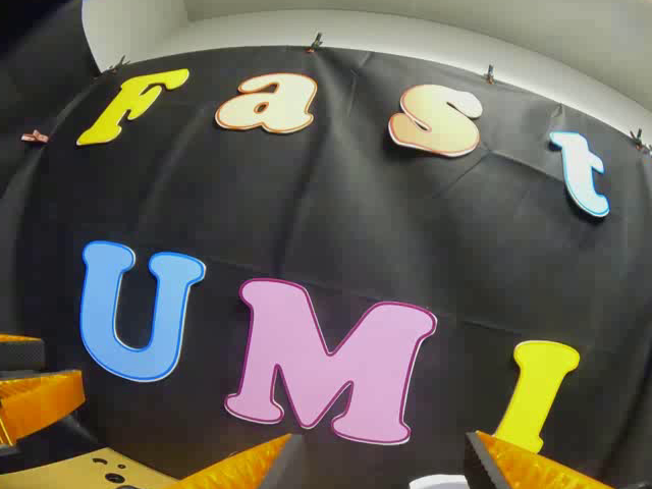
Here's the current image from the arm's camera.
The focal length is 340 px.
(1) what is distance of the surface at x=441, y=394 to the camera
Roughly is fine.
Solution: 50cm
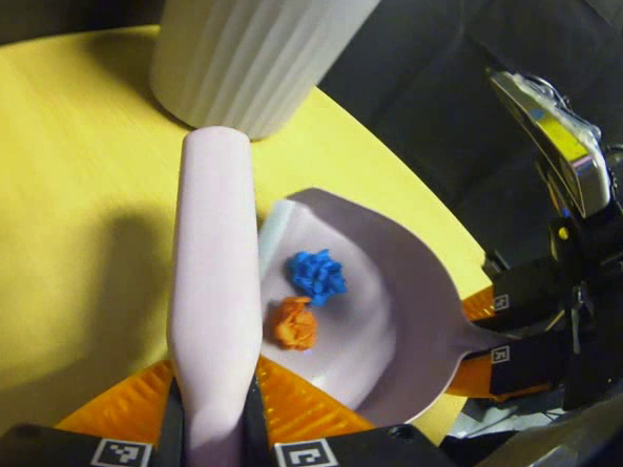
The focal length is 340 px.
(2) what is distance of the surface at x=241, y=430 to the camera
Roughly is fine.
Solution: 9cm
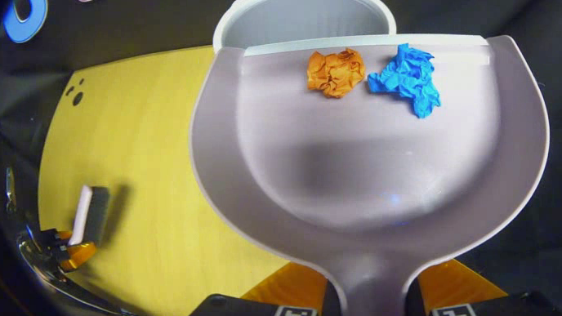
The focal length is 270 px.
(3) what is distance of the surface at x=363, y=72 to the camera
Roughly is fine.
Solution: 16cm
